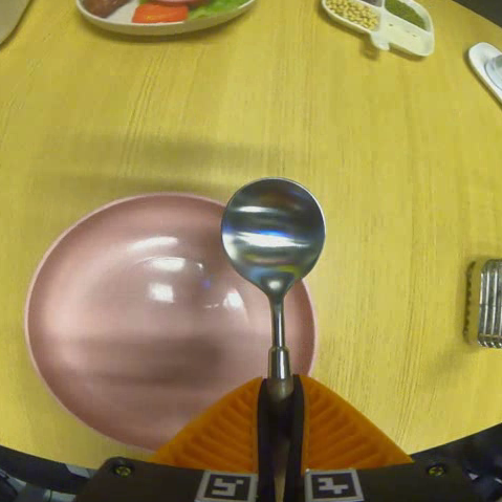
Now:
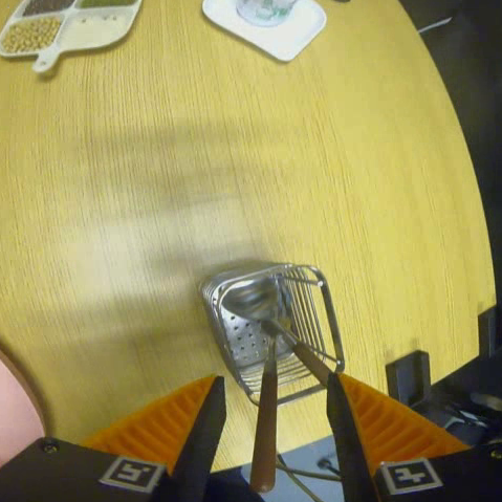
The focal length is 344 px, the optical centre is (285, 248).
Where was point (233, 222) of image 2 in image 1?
[489, 227]
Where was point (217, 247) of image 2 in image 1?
[480, 243]
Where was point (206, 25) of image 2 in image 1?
[468, 70]
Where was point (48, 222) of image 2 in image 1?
[371, 173]
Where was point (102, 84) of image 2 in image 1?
[413, 83]
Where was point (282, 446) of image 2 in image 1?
[456, 432]
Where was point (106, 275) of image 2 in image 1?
[409, 236]
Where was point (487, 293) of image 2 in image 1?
out of view
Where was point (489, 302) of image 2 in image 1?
out of view
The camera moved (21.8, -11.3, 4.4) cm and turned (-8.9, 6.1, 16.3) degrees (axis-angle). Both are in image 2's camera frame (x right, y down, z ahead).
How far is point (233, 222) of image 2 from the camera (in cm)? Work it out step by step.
In image 1: (489, 227)
Lens distortion: too large to triangulate
Estimated depth ≈ 30.6 cm
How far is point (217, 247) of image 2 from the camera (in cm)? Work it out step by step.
In image 1: (480, 243)
Lens distortion: too large to triangulate
Estimated depth ≈ 30.0 cm
